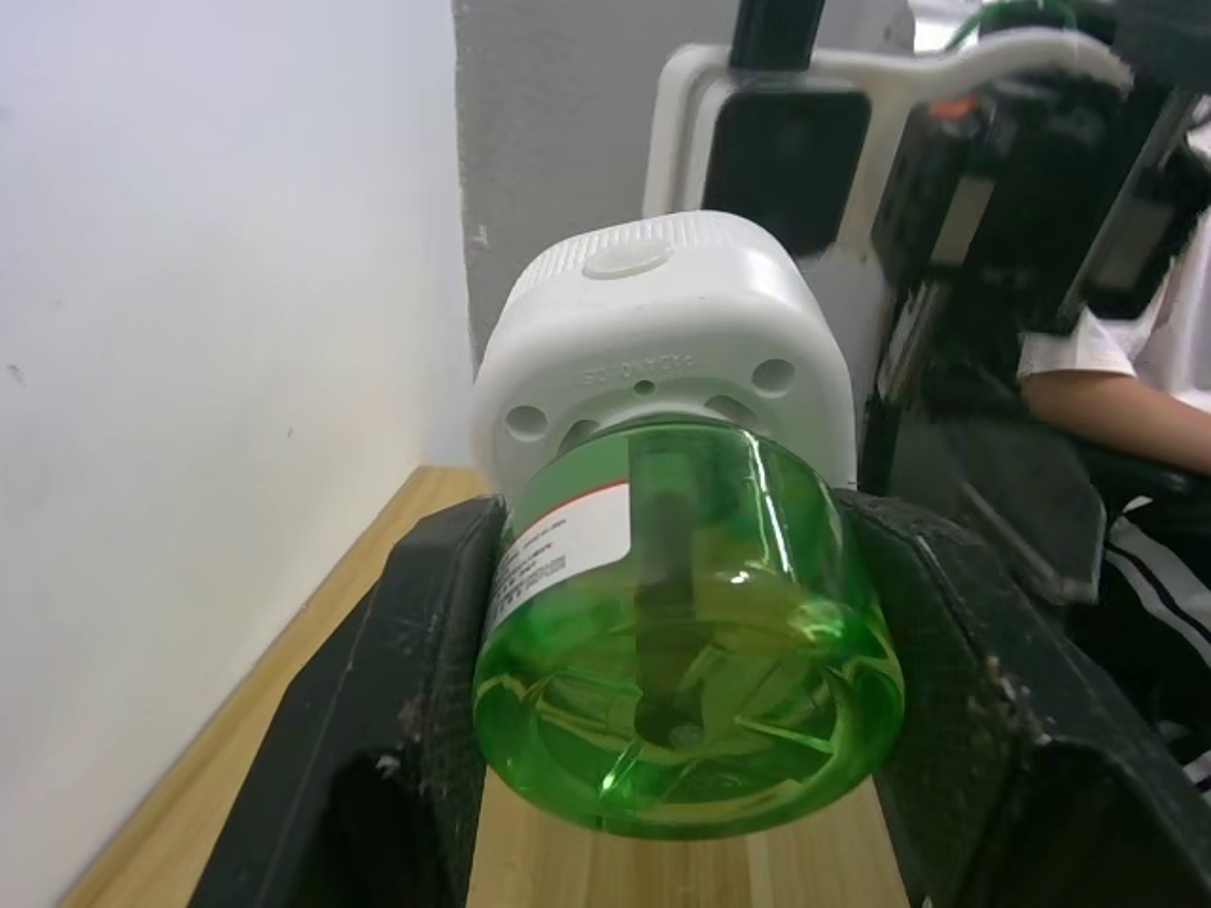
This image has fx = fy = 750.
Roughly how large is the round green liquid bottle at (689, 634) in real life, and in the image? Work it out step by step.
True span: about 4.6 cm
Endpoints: (689, 420), (689, 837)
Apparent span = 837 - 420 = 417 px
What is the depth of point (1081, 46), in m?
0.154
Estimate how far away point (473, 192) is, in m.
0.597
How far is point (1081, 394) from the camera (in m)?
0.922
